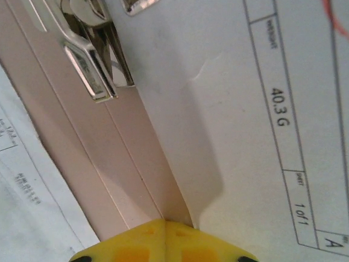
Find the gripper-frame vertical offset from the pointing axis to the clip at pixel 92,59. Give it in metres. Go 0.065 metres up.
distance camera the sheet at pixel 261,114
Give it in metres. 0.051 metres, roughly.
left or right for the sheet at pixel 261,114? Right, I think.
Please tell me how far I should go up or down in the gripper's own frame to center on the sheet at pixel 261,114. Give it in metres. 0.055 metres up.
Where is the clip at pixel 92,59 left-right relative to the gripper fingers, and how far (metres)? 0.018 metres left, more or less.
